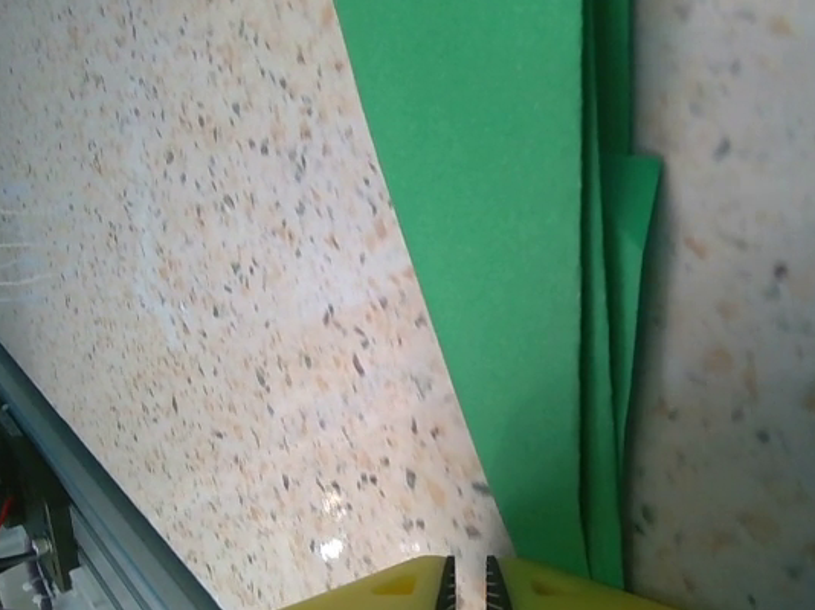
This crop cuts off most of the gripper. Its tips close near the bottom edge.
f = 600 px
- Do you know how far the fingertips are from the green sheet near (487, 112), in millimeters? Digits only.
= 68
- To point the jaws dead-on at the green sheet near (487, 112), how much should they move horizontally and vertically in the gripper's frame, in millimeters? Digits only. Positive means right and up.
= [1, 67]
